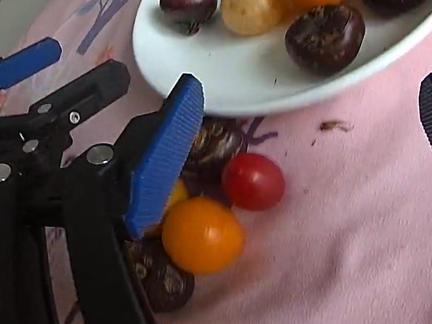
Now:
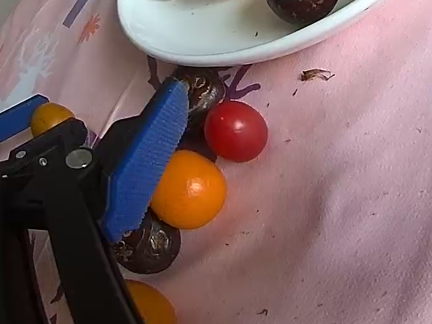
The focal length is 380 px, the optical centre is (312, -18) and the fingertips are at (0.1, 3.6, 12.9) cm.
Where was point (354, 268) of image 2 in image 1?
[369, 317]
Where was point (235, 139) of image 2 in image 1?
[252, 189]
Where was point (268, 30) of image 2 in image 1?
[288, 78]
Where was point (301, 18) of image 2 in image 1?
[322, 69]
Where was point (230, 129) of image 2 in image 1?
[248, 180]
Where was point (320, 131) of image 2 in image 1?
[339, 183]
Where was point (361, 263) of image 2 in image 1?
[377, 312]
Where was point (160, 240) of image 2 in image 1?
[174, 284]
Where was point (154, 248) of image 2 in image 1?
[168, 291]
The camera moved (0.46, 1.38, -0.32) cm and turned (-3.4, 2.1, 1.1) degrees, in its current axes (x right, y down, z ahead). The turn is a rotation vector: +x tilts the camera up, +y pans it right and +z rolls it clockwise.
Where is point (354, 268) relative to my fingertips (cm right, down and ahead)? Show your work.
In image 1: (369, 317)
Lens distortion: too large to triangulate
Depth by eye ≈ 11.3 cm
Right of the camera ≈ 1.6 cm
Down from the camera ≈ 10.8 cm
Offset = (right, down, depth) - fingertips = (1.6, 10.8, 11.3) - (0.1, 3.6, 12.9) = (1.5, 7.2, -1.6) cm
Between the fingers? no
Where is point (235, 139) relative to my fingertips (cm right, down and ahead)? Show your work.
In image 1: (252, 189)
Lens distortion: too large to triangulate
Depth by eye ≈ 15.2 cm
Right of the camera ≈ -3.3 cm
Down from the camera ≈ 6.8 cm
Offset = (right, down, depth) - fingertips = (-3.3, 6.8, 15.2) - (0.1, 3.6, 12.9) = (-3.4, 3.2, 2.3) cm
Between the fingers? no
